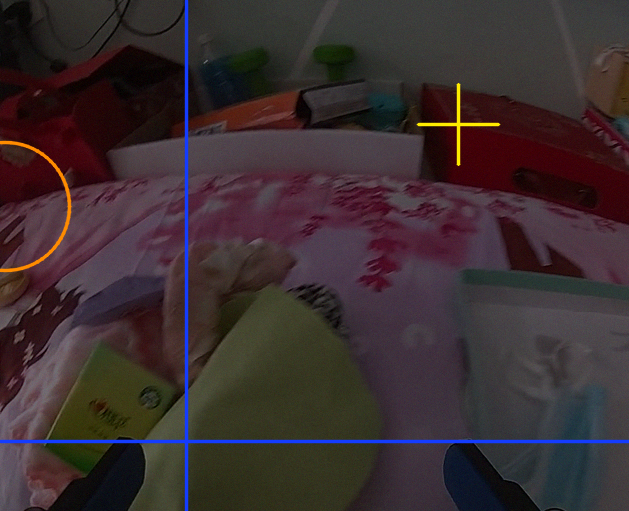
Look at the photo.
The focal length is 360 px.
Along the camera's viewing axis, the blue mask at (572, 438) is 12.6 centimeters out.
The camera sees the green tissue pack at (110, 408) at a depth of 13.6 centimeters.
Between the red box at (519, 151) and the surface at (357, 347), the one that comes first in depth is the surface at (357, 347).
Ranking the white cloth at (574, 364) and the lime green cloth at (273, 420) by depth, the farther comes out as the white cloth.
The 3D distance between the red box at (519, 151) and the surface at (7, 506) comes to 60.2 centimeters.
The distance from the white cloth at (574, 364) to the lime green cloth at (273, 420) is 19.9 centimeters.
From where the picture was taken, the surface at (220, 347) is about 15.7 centimeters away.
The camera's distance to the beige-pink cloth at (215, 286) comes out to 17.2 centimeters.
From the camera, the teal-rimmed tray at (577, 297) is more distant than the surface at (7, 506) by 10.0 centimeters.
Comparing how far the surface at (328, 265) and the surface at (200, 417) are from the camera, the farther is the surface at (328, 265).
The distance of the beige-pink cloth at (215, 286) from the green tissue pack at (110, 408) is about 7.9 centimeters.
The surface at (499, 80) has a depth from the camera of 56.0 centimeters.
